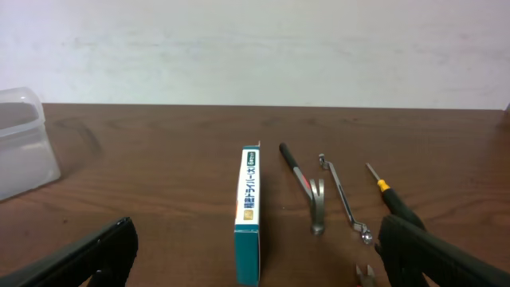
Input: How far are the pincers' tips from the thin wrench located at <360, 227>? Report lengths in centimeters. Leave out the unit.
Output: 25.3
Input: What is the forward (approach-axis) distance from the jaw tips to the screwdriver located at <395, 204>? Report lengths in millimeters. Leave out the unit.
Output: 188
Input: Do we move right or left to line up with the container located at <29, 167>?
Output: left
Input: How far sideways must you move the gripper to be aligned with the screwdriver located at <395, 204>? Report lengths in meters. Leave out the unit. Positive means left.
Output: -0.176
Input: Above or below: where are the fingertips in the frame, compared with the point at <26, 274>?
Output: above
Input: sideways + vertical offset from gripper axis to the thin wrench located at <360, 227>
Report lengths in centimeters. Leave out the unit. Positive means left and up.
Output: -12.6, -14.6
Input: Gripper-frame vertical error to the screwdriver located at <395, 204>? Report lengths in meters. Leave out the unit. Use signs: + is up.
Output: -0.131
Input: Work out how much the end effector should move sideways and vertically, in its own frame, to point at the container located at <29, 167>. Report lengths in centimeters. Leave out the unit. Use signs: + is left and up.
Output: 30.2, -10.2
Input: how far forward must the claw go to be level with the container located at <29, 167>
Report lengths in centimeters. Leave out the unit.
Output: 22.5
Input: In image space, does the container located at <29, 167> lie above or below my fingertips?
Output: above
